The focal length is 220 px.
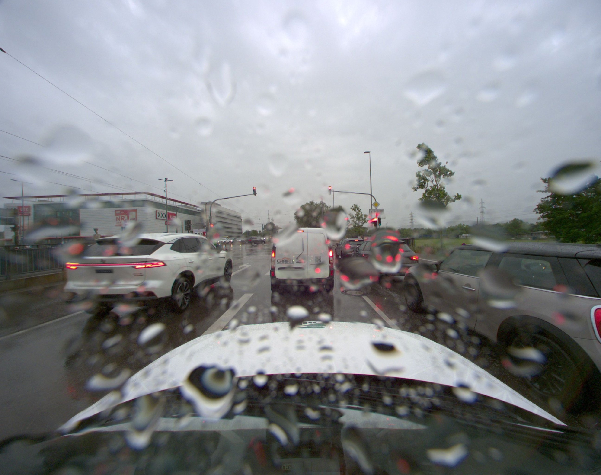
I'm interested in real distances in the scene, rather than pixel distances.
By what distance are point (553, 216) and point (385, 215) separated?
26.5 m

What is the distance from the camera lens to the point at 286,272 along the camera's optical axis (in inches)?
230

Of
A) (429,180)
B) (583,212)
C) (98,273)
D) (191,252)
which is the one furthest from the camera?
(583,212)

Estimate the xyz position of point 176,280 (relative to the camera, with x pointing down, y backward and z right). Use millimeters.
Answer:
(811, -4130, -2353)

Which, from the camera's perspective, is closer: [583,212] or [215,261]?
[215,261]

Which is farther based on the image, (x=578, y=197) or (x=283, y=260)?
(x=578, y=197)

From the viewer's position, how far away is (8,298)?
5.90 m

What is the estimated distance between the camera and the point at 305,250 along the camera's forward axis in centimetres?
588

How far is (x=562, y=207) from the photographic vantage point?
29608 mm

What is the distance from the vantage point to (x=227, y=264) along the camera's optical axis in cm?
742

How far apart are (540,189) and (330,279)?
41.1 metres

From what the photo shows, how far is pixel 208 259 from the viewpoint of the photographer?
232 inches

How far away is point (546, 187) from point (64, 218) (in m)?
56.0

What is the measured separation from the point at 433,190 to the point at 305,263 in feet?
49.2

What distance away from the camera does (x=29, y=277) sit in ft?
22.7

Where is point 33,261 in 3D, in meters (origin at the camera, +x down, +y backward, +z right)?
(0.76, -6.97, -8.39)

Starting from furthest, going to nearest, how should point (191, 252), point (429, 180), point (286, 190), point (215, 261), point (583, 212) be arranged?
point (583, 212) > point (429, 180) > point (215, 261) > point (286, 190) > point (191, 252)

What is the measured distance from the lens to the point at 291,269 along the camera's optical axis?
5.84 metres

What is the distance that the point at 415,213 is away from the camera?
21.8 m

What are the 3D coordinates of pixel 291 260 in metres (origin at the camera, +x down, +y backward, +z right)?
(0.63, -5.88, -0.36)

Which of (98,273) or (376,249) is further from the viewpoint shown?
(376,249)

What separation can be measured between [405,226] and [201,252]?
20.8 metres

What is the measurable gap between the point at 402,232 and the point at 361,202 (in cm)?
500
